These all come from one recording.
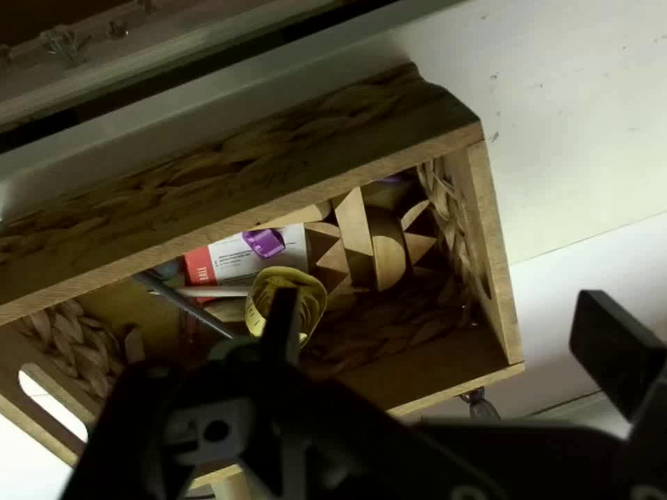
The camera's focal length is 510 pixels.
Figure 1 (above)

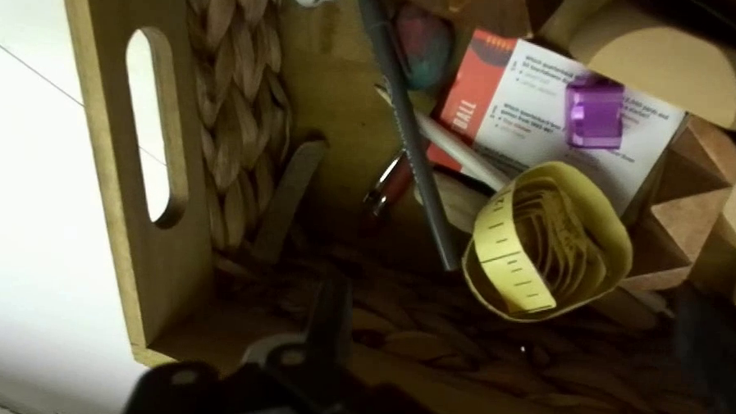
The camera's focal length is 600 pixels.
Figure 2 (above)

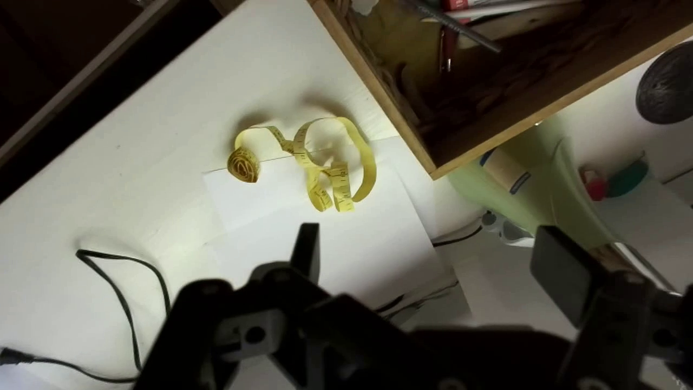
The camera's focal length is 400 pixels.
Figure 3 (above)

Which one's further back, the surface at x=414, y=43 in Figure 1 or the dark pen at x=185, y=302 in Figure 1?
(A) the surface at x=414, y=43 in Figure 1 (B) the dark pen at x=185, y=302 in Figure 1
B
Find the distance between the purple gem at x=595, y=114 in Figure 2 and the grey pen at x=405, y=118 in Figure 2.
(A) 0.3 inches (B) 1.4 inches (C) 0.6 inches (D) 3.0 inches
D
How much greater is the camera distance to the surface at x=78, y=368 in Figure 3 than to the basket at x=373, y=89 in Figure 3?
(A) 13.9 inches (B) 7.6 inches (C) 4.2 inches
A
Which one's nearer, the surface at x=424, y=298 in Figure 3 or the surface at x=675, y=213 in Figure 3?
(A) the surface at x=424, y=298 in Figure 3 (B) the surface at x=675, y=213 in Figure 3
B
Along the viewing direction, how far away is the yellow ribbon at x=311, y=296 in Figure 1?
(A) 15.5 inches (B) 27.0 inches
A
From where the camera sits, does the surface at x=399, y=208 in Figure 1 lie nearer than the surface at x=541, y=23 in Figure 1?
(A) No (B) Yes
A
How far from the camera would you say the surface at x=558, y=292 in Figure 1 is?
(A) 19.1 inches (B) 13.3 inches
A
